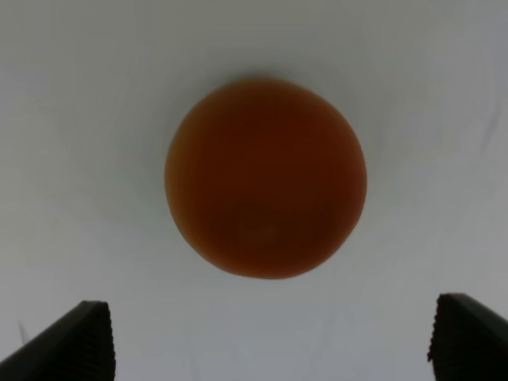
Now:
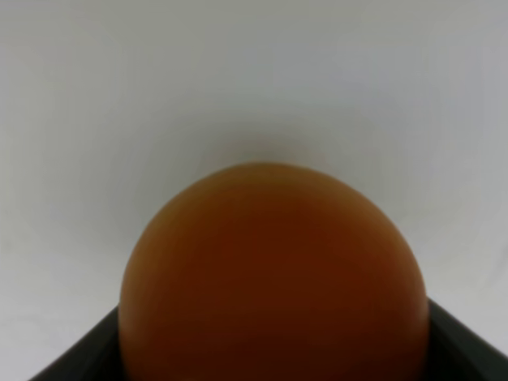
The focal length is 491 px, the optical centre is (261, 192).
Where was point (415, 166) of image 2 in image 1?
[403, 53]
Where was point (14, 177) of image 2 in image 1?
[76, 68]
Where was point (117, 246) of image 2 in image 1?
[159, 129]
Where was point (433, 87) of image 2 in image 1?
out of view
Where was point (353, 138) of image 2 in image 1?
[350, 29]
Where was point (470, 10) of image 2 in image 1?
out of view
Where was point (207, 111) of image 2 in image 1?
[230, 8]
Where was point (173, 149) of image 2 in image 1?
[203, 42]
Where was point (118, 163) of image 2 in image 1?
[159, 55]
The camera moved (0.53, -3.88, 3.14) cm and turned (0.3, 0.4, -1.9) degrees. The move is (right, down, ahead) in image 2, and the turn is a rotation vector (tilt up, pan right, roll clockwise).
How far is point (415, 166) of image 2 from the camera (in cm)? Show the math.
In image 1: (403, 53)
Lens distortion: small
With the camera's turn undone = (403, 53) rotated by (-0.3, -0.4, 1.9) degrees = (404, 61)
Disparity in y = 61 − 166 = -105 px
Pixels from centre = 61 − 192 = -131 px
Depth = (focal length × move down − pixels from centre × move ahead) / disparity = (491 × (-3.88) − (-131) × 3.14) / (-105) = (-1905.08 − (-411.34)) / (-105) = -1493.74 / (-105) = 14.2 cm
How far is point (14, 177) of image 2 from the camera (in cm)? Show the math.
In image 1: (76, 68)
Lens distortion: small
With the camera's turn undone = (76, 68) rotated by (-0.3, -0.4, 1.9) degrees = (77, 64)
Disparity in y = 64 − 177 = -113 px
Pixels from centre = 64 − 192 = -128 px
Depth = (focal length × move down − pixels from centre × move ahead) / disparity = (491 × (-3.88) − (-128) × 3.14) / (-113) = (-1905.08 − (-401.92)) / (-113) = -1503.16 / (-113) = 13.3 cm
